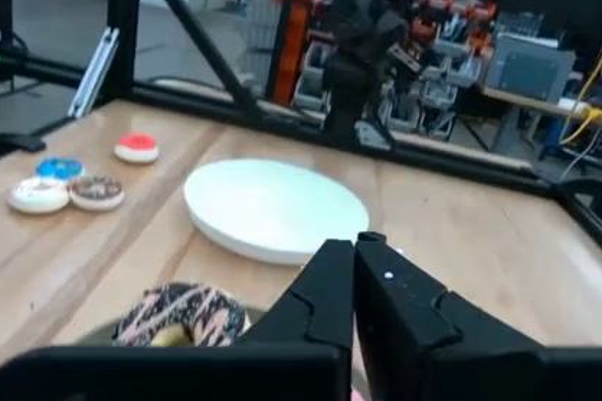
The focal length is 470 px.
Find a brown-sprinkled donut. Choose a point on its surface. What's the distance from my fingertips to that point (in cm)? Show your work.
Where the fingertips would meet: pixel (351, 250), depth: about 10.9 cm
Brown-sprinkled donut: pixel (177, 315), depth: about 27.0 cm
Ahead = object depth - fingertip depth = 27.0 - 10.9 = 16.1 cm
Right of the fingertips: about -8.5 cm
Down from the fingertips: about 6.6 cm
Distance = sqrt(ahead^2 + right^2 + down^2) = sqrt(16.1^2 + (-8.5)^2 + 6.6^2) = 19.4 cm
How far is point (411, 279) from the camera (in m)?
0.079
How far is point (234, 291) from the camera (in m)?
0.366
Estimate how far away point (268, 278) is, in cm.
39.2
